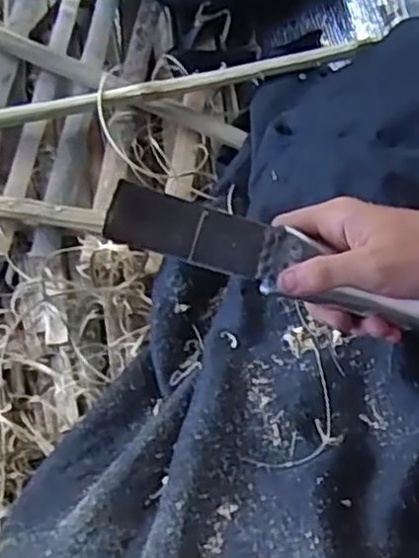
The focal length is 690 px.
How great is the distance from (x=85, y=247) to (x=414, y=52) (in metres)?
0.301

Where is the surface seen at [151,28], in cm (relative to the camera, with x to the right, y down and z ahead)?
(-5.6, -25.6, 72.3)

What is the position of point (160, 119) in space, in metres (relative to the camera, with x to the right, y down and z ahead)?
(-0.044, -0.152, 0.670)

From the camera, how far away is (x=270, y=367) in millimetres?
468

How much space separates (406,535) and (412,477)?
1.24 inches

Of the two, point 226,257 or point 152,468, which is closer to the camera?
point 226,257

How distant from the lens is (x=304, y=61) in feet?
2.183

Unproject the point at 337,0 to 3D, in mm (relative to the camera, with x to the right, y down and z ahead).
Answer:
(145, -314, 766)

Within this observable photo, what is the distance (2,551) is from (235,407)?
15.9cm

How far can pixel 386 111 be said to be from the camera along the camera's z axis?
47.8cm

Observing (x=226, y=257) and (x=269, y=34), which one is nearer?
(x=226, y=257)

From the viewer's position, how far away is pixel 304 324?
48.3 centimetres

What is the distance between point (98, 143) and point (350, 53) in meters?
0.255

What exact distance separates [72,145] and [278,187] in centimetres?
21.6

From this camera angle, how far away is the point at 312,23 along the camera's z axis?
757mm

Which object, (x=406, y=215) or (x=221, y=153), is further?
(x=221, y=153)

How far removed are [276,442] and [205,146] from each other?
1.059 ft

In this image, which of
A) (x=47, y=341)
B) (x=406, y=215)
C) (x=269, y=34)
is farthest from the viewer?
(x=269, y=34)

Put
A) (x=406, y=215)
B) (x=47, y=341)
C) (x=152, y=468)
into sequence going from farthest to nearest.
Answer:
(x=47, y=341)
(x=152, y=468)
(x=406, y=215)

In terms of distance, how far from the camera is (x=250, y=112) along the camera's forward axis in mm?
648

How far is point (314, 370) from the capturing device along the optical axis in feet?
1.507

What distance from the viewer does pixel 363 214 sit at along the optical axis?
396 millimetres

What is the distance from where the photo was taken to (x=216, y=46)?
714 mm
